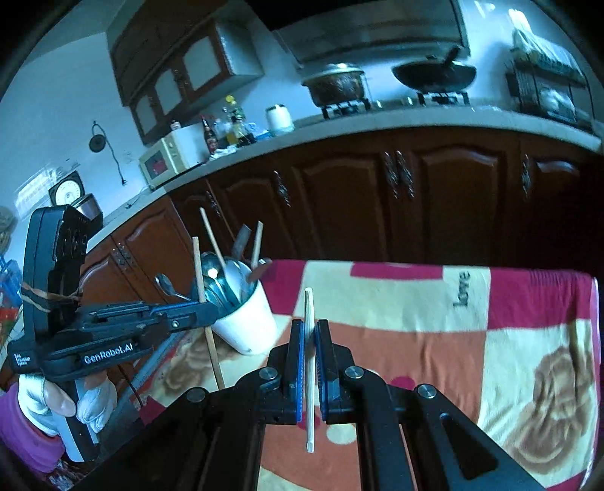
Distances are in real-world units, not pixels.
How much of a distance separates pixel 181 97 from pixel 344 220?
4.101 ft

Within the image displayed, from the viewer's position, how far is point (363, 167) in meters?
0.657

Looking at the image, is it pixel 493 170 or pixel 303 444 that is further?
pixel 493 170

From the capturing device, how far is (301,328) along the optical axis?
117mm

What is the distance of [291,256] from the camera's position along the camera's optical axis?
1056 mm

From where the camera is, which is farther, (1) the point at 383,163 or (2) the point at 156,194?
(2) the point at 156,194

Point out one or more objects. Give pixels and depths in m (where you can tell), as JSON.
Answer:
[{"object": "pale chopstick", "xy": [309, 302]}, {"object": "cup", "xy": [246, 325], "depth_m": 0.339}]

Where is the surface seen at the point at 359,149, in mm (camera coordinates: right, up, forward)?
(165, 358, 622)

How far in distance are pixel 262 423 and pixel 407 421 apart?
0.163 feet

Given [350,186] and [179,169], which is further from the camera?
[179,169]

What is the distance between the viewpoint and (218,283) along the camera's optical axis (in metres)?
0.393

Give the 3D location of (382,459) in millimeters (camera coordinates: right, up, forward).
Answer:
(20, -48, 42)

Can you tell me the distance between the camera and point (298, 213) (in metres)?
0.885

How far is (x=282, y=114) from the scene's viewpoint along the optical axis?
79.8 cm

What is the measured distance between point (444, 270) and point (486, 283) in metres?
0.076

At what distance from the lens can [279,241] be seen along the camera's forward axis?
1.022 m

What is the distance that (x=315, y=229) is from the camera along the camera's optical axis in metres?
0.895

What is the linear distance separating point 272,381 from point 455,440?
0.068 metres
